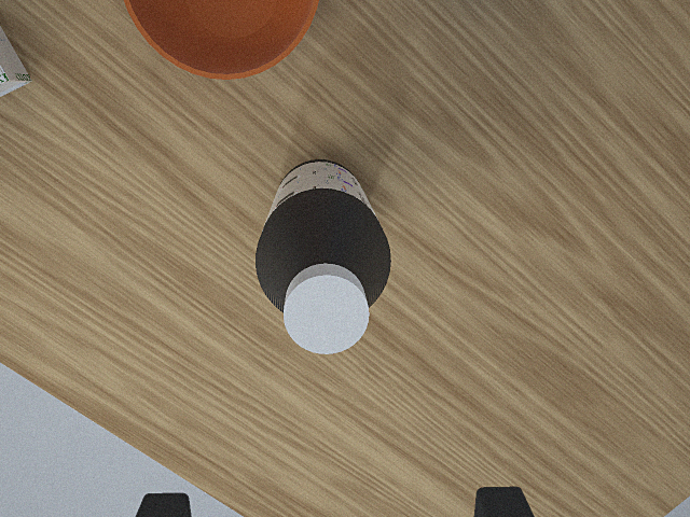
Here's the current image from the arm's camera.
> Tell me the distance from the camera to the bottle near column 322, row 239. Reply in plain English.
That's 8.2 inches.
> How far would I have to move to get from the bottle near column 322, row 239 to the point at column 118, row 203 in a straight line? Reply in plain English.
Looks like 8.6 inches.
> How far back from the lens is the point at column 118, row 203? Reply in plain English.
14.3 inches, roughly.
> What is the depth value of the point at column 77, row 380? Reply in plain English.
It's roughly 15.9 inches from the lens.
> hey which is further back, the point at column 178, row 404 or the point at column 140, row 100
Reply in plain English.
It would be the point at column 178, row 404.
> what is distance between the point at column 5, row 245 and the point at column 171, row 290
Reply in plain English.
4.7 inches or so.
> Looking at this photo, what's the depth of the point at column 171, row 290? Reply in plain English.
Roughly 15.2 inches from the viewpoint.
> Could you estimate how far the point at column 5, row 245 is from the camera? Reply in plain English.
The point at column 5, row 245 sits about 14.5 inches away.
